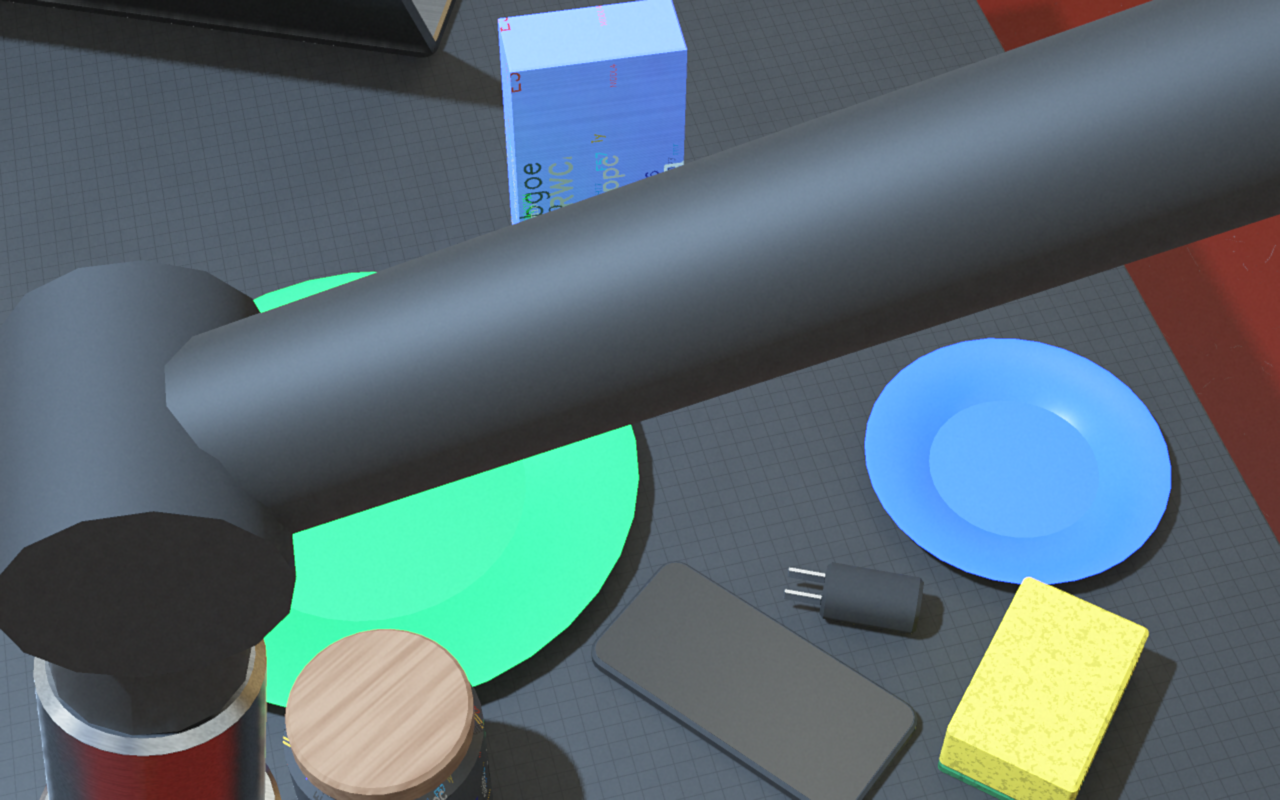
> So is the phone at x=753, y=687 further from the camera than 50 inches, would you say? True or false?
False.
> Which is closer to where the photo was taken from, the plate at x=1017, y=461 or the surface at x=543, y=229?
surface at x=543, y=229
> Looking at this photo, what's the depth of the jar at x=386, y=723 in inches?
31.3
> Distance, the sponge at x=1042, y=697 to the jar at x=386, y=723 in inches?
11.6
> please estimate depth for the sponge at x=1042, y=697
(Unit: inches)
34.4
